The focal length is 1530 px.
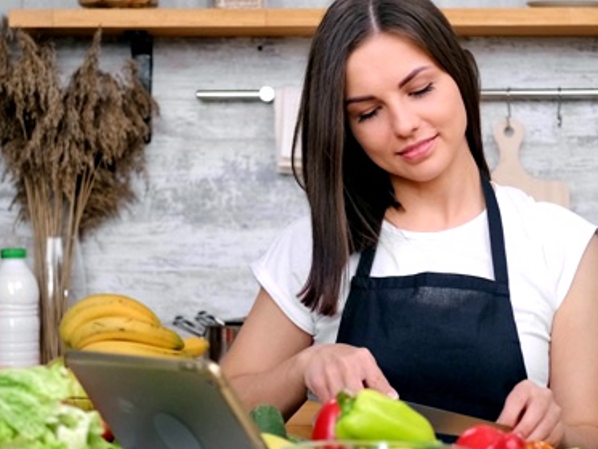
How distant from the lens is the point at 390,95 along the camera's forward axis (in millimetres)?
2208

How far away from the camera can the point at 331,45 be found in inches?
89.6

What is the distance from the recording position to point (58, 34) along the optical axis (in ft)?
11.5

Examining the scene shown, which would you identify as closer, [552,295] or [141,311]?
[552,295]

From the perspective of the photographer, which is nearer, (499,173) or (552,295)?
(552,295)

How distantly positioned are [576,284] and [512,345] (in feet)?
0.47

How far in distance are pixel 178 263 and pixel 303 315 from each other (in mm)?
1087

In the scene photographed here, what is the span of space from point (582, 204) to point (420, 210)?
3.70ft

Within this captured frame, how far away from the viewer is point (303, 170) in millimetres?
2362

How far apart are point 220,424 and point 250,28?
2.04 metres

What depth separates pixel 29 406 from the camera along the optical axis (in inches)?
51.3

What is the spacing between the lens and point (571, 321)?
2333mm

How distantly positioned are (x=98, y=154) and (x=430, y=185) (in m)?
1.22

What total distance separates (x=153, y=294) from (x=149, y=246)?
0.36ft

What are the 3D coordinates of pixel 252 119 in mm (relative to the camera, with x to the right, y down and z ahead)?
(-106, -240, 3516)

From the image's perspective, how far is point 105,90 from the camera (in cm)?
339

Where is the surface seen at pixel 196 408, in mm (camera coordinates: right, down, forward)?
(-90, 161, 1346)

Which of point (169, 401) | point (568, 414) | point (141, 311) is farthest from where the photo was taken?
point (141, 311)

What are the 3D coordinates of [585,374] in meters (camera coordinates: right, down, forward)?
(0.43, 0.22, 2.26)

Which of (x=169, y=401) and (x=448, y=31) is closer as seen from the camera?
(x=169, y=401)

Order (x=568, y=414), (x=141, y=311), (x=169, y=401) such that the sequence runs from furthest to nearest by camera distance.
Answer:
(x=141, y=311)
(x=568, y=414)
(x=169, y=401)

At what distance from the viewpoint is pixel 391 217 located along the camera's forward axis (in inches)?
96.6

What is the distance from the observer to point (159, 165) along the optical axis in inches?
139
